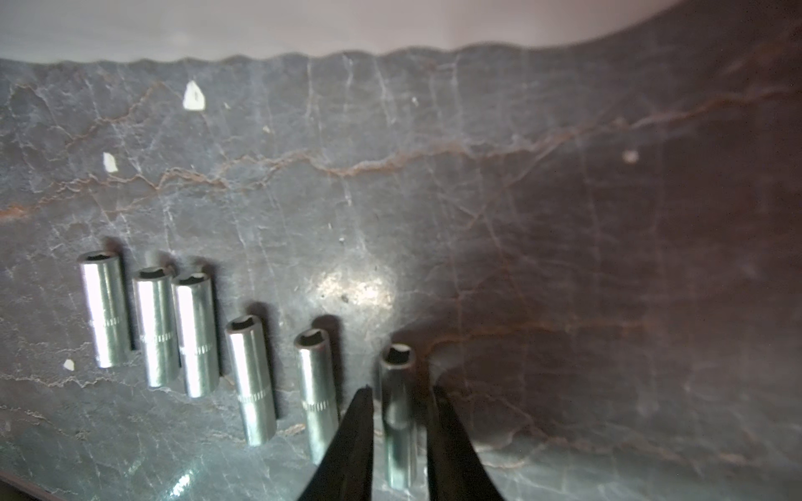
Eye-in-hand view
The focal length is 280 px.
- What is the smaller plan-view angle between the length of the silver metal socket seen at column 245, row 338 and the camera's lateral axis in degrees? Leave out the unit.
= 84
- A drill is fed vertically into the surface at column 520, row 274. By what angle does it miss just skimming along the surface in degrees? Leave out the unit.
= 90
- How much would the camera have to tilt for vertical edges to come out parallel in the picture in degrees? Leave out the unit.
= 69
